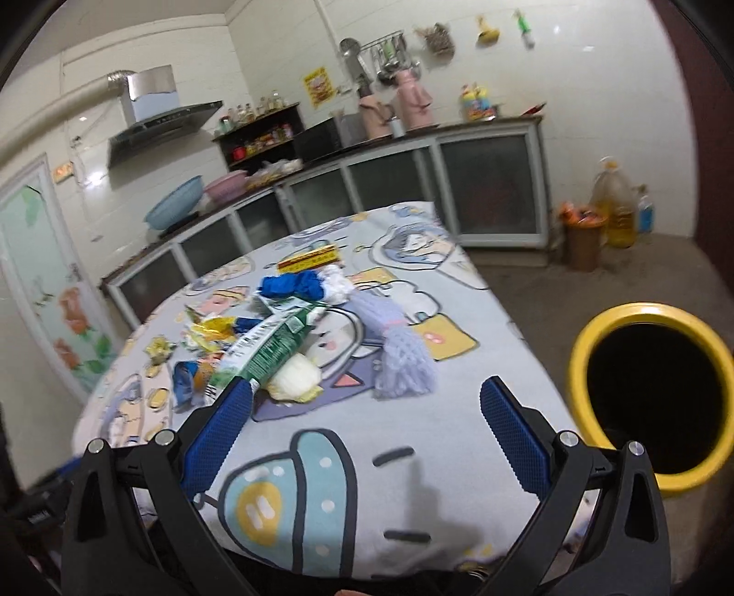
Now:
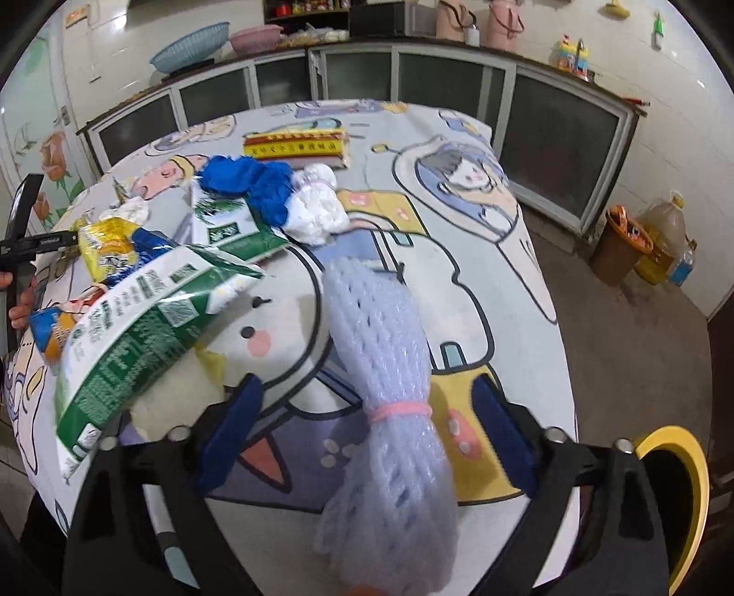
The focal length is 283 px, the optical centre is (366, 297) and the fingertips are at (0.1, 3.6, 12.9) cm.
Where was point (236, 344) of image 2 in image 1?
[318, 350]
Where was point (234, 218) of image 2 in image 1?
[293, 304]
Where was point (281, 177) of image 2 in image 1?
[313, 276]
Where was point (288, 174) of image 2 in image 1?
[316, 273]
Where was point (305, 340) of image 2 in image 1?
[352, 338]
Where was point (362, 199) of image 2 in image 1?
[358, 277]
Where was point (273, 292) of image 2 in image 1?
[329, 328]
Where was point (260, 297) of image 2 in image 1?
[323, 332]
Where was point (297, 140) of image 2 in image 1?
[310, 258]
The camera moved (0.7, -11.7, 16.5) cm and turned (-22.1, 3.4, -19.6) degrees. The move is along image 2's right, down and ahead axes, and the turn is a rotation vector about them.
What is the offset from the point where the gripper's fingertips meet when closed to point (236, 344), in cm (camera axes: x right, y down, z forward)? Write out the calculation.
Match in image 1: (318, 350)
Lens distortion: small
Corrected for the turn = (318, 350) rotated by (22.1, -3.4, 19.6) degrees = (303, 219)
Shift in y = 219 - 344 = -125 px
Pixels from centre = 219 - 297 = -78 px
Depth = (focal length * move down - pixels from centre * move ahead) / shift = (283 * (-11.7) - (-78) * 16.5) / (-125) = (-3311.1 - (-1287)) / (-125) = -2024.1 / (-125) = 16.2 cm
Right of the camera ≈ -8.2 cm
Down from the camera ≈ 2.9 cm
From the fingertips = (right, down, depth) - fingertips = (-8.2, 2.9, 16.2) - (0.1, 3.6, 12.9) = (-8.3, -0.7, 3.3) cm
Between the fingers? no
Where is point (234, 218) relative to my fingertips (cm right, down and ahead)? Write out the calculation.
Match in image 1: (293, 304)
Lens distortion: too large to triangulate
Depth by eye ≈ 21.1 cm
Right of the camera ≈ -11.1 cm
Down from the camera ≈ -6.6 cm
From the fingertips = (right, down, depth) - fingertips = (-11.1, -6.6, 21.1) - (0.1, 3.6, 12.9) = (-11.2, -10.2, 8.2) cm
Between the fingers? no
